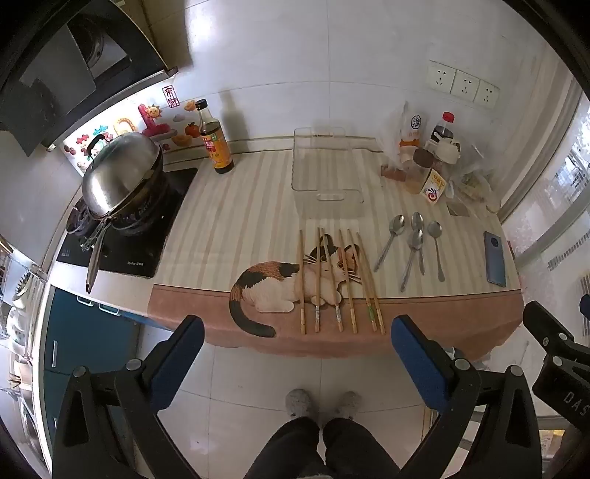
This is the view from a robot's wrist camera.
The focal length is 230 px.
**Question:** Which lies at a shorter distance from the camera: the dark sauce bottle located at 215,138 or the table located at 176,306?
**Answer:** the table

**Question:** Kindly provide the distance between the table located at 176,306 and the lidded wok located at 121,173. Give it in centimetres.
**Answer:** 36.3 cm

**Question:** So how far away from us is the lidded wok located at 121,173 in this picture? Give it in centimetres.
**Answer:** 41.8 cm

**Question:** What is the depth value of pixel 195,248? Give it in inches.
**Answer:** 20.6 in

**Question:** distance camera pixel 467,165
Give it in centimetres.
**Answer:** 49.0 cm

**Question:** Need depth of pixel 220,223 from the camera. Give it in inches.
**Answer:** 21.8 in

